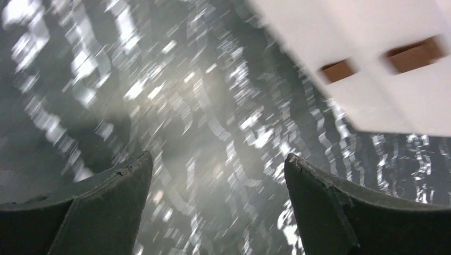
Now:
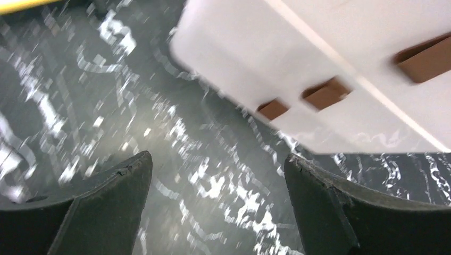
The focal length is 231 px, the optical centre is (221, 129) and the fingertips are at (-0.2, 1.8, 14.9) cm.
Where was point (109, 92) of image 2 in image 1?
[182, 21]
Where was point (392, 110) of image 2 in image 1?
out of view
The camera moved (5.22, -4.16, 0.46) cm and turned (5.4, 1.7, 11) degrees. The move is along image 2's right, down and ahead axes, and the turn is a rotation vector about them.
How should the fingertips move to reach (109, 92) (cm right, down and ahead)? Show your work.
In image 1: (182, 21)
Lens distortion: small
Without the rotation = (182, 21) rotated by (-5.4, -1.7, -11) degrees = (159, 55)
Shift in x = 159 - 109 = 50 px
Pixels from centre = 159 - 221 = -62 px
Depth = (focal length · move right - pixels from centre · move ahead) / shift = (231 · 5.22 - (-62) · 0.46) / 50 = (1205.82 - (-28.52)) / 50 = 1234.34 / 50 = 24.7 cm
Right of the camera = (x - centre x) · depth / focal length = (109 - 221) · 24.7 / 231 = -12.0 cm
Down from the camera = (y - centre y) · depth / focal length = (92 - 129) · 24.7 / 231 = -4.0 cm
Offset = (right, down, depth) - fingertips = (-12.0, -4.0, 24.7) - (-0.2, 1.8, 14.9) = (-11.8, -5.8, 9.8) cm
Between the fingers? no
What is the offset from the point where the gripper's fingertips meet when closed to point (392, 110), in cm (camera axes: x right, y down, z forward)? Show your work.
In image 1: out of view, so can't triangulate
Estimated depth ≈ 17.9 cm
Right of the camera ≈ 13.5 cm
Down from the camera ≈ -1.5 cm
Offset = (right, down, depth) - fingertips = (13.5, -1.5, 17.9) - (-0.2, 1.8, 14.9) = (13.7, -3.3, 3.0) cm
Between the fingers? no
